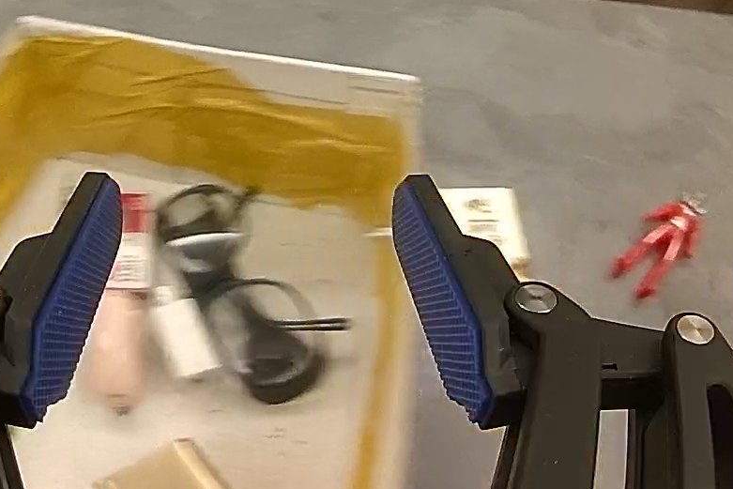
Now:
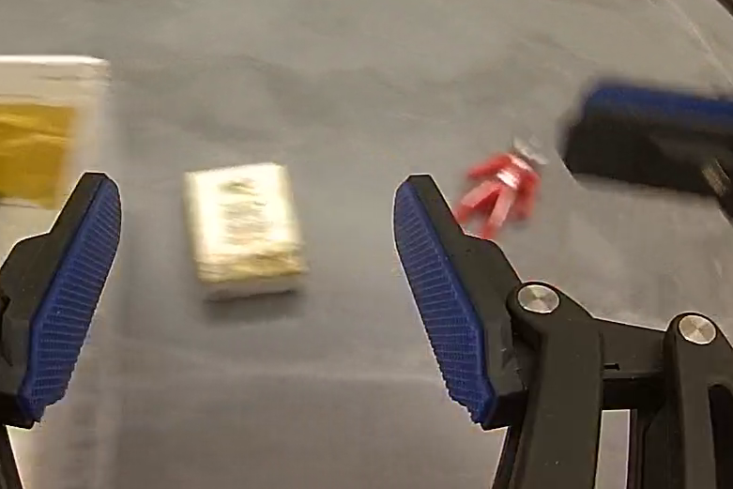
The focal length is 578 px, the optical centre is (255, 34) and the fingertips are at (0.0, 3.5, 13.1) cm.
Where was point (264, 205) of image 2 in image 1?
[498, 221]
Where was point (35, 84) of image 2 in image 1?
[346, 92]
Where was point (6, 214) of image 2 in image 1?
[260, 209]
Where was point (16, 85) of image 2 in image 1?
[325, 91]
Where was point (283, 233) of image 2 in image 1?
[517, 247]
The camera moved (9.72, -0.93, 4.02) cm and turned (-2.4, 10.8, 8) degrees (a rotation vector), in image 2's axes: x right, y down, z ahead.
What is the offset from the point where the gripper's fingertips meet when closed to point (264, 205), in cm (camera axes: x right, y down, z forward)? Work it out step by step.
Match in image 1: (498, 221)
Lens distortion: too large to triangulate
Depth by eye: about 31.2 cm
Right of the camera: about 0.5 cm
Down from the camera: about 9.5 cm
From the fingertips = (right, down, depth) - fingertips = (0.5, 9.5, 31.2) - (0.0, 3.5, 13.1) = (0.5, 6.0, 18.1) cm
Between the fingers? no
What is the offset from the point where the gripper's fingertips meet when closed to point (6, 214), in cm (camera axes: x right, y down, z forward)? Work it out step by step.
Match in image 1: (260, 209)
Lens distortion: too large to triangulate
Depth by eye: about 31.1 cm
Right of the camera: about -14.9 cm
Down from the camera: about 10.8 cm
From the fingertips = (right, down, depth) - fingertips = (-14.9, 10.8, 31.1) - (0.0, 3.5, 13.1) = (-14.9, 7.3, 18.0) cm
Between the fingers? no
